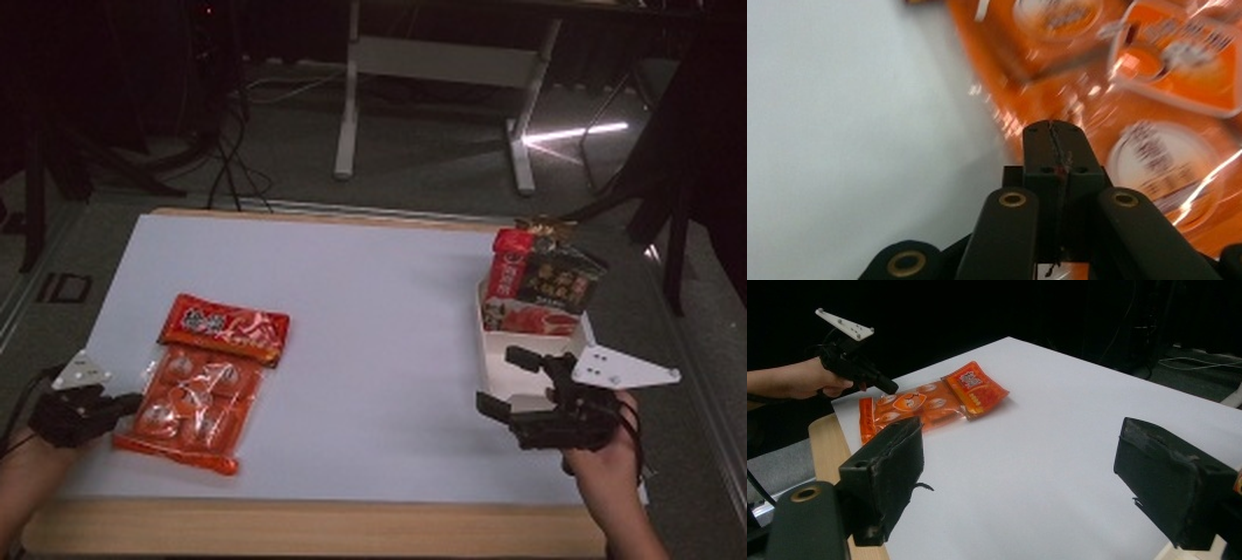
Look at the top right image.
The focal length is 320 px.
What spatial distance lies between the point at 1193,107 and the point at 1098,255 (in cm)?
7.1

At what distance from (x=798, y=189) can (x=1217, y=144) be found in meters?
0.151

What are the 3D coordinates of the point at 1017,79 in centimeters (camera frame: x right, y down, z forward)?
(0.9, -2.4, 12.6)

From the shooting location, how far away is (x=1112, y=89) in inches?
4.44

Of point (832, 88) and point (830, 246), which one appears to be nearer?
point (830, 246)

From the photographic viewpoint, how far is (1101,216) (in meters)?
0.064

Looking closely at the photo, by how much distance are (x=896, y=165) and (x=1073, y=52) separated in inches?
3.19

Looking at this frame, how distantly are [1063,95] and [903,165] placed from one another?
67 millimetres

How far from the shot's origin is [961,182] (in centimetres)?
12.4

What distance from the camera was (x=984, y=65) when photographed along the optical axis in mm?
132

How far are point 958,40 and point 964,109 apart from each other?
36mm

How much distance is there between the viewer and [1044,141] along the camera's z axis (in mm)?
90

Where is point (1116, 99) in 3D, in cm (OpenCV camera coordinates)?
(4.4, -1.4, 11.2)

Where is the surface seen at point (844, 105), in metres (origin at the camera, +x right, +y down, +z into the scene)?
(-0.063, -0.014, 0.140)

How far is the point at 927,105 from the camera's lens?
0.453ft

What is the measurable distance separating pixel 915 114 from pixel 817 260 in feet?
0.205

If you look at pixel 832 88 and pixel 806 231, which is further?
pixel 832 88

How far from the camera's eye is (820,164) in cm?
12.9

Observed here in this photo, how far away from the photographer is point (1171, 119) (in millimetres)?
107

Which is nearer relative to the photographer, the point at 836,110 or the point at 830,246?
the point at 830,246

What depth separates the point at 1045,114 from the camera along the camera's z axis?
115 mm
